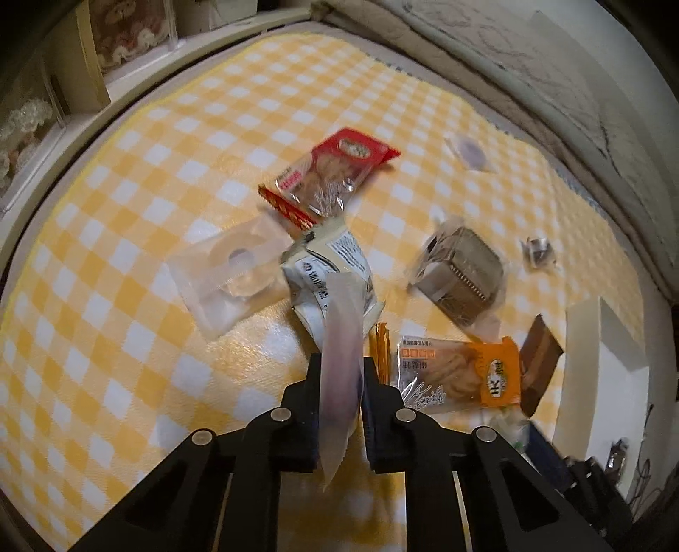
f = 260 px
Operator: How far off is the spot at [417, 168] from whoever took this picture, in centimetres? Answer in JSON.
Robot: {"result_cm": 23}
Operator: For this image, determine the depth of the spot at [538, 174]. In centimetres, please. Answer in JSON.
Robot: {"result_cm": 29}
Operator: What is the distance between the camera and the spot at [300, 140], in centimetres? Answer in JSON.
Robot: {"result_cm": 20}
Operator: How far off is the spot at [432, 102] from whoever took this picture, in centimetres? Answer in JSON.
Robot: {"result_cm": 29}
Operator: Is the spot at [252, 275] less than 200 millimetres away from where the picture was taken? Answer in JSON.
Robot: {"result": true}
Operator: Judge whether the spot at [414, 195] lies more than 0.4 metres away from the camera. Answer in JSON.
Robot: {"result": false}
